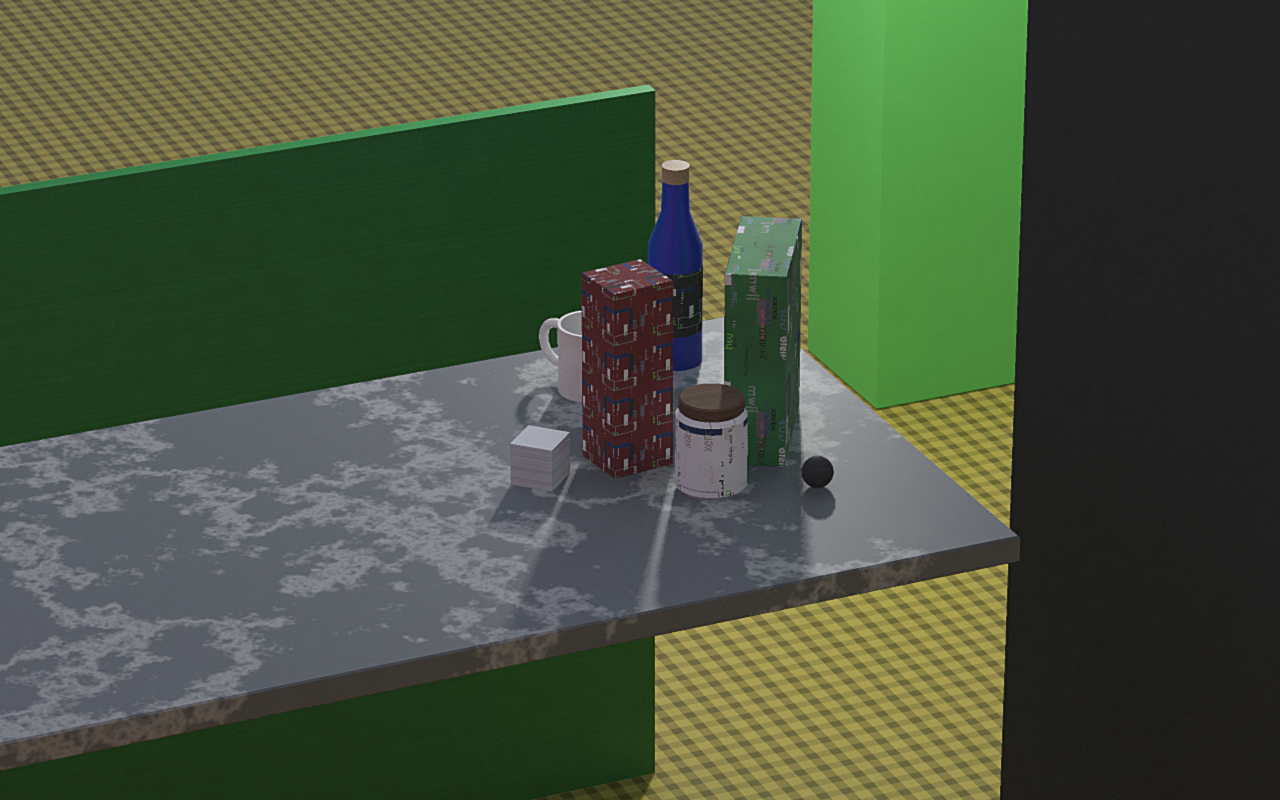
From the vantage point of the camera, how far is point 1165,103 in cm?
506.6

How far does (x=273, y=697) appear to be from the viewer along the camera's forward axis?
14.797ft

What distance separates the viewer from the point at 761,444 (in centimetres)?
494.1

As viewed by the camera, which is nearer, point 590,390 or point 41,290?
point 590,390

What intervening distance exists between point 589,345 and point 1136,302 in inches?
26.49

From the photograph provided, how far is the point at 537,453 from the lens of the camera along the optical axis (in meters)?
4.884

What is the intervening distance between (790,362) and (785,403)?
5.5 cm

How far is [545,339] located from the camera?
5.146 meters

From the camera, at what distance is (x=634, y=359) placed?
4879 millimetres

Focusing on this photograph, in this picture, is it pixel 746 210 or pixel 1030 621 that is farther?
pixel 746 210

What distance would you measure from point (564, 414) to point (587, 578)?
0.391 meters

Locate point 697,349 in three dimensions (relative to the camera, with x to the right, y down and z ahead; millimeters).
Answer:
(63, -55, 5174)

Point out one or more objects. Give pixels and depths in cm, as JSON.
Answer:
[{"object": "bottle", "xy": [680, 263], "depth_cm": 511.8}, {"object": "jar", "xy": [711, 442], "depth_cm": 484.2}]

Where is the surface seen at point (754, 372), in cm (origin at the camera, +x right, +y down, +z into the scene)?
(11.9, -2.9, 490.8)

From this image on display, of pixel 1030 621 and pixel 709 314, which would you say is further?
pixel 709 314

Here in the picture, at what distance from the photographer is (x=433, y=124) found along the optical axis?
542.0 centimetres

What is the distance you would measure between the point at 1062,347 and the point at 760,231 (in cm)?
56.4

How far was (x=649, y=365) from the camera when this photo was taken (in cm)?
489.2
